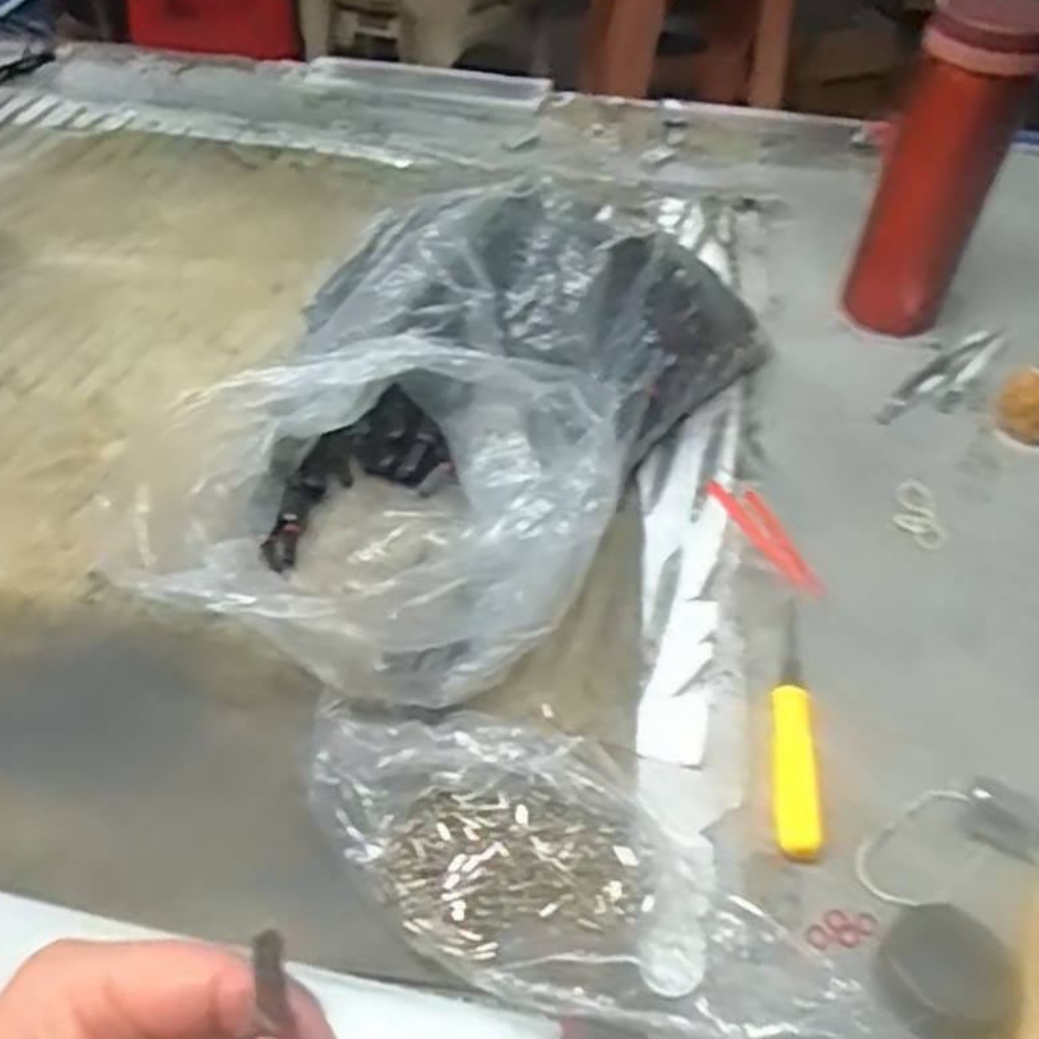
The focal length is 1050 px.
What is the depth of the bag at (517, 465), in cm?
50.3
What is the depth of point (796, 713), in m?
0.421
